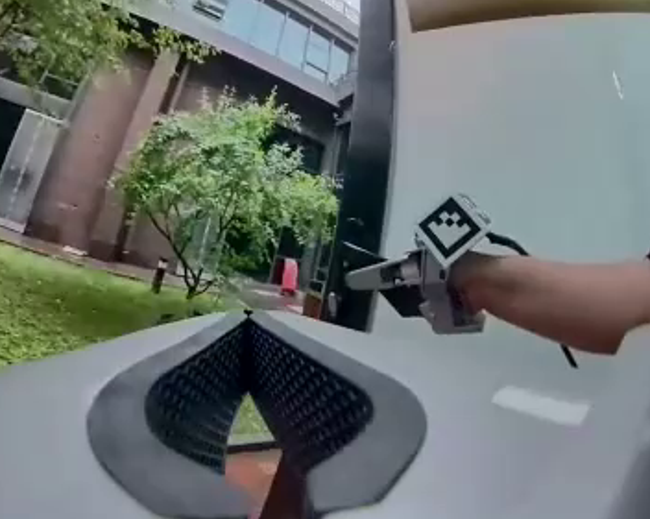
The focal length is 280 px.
What's the camera depth reading for the spot at (215,200)? Use inches. A rough figure will do. Digits only.
98
How far from the spot at (194,340) is the spot at (215,200)? Use inches. A rough figure will do. Digits only.
105
Judging from the image, how far is the spot at (268,181) from the spot at (71,168)? Use inches. A rough figure will do. Digits only.
159
does the spot at (71,168) sit closer to the lens than the spot at (451,180) does
no
For this image, determine the depth of the spot at (469,163). Use inches. A rough figure will do. Digits only.
21
What's the depth of the spot at (268,181) in this frame? Use inches. A rough figure will do. Digits only.
107
Estimate the distance that separates the spot at (469,163) and the spot at (451,180). Use inches. A rough figure will do. Digits only.
2
